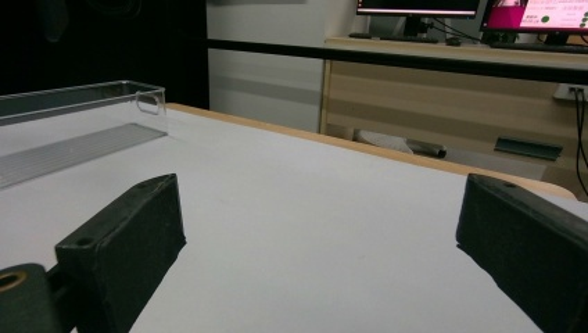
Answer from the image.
Q1. How much distance separates the camera from the point at x=260, y=39?
1: 1.6 m
2: 2.9 m
3: 5.5 m
A1. 1

Q2. Report the point-to-point distance between the point at x=477, y=124 and the point at x=562, y=182.
1: 0.3 m
2: 0.4 m
3: 0.7 m
4: 1.1 m
A2. 2

Q3. Which is at a greater distance from the camera, the point at x=97, y=53 or the point at x=319, y=86?
1: the point at x=97, y=53
2: the point at x=319, y=86
A3. 2

Q4. Under 0.7 m from the camera, the point at x=477, y=124?
1: Yes
2: No
A4. 2

